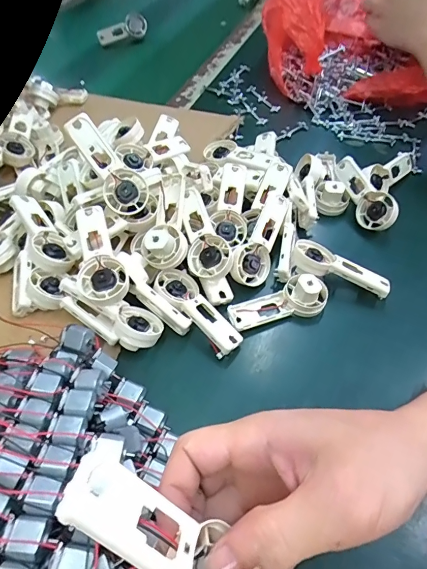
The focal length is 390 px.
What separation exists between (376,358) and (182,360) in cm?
17.7

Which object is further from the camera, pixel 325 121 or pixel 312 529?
pixel 325 121

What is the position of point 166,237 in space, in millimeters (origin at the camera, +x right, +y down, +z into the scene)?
(-40, -40, 332)

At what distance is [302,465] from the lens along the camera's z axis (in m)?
0.171

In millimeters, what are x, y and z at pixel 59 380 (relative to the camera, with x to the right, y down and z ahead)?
(-108, 68, 273)

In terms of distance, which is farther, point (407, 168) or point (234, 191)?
point (407, 168)

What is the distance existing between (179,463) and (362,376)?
0.229 metres

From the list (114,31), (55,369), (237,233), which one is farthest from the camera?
(114,31)

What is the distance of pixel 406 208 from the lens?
0.429 metres

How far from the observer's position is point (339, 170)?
0.439m

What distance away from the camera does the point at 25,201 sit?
0.368 metres

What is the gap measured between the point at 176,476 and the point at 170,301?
171mm

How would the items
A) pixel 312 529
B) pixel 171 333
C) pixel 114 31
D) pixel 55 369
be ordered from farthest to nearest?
pixel 114 31
pixel 171 333
pixel 55 369
pixel 312 529

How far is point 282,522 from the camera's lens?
147mm

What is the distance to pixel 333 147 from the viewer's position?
20.06 inches

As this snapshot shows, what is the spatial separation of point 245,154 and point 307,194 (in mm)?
83

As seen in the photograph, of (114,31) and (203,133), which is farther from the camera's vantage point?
(114,31)

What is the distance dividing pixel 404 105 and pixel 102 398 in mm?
567

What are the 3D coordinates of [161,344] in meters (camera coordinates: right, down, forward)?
(-0.045, 0.052, 0.339)

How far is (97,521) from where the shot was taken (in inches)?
5.03

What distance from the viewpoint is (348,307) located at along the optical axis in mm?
372

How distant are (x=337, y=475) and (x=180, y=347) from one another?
0.659ft

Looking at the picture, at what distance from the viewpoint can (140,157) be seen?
0.412 m
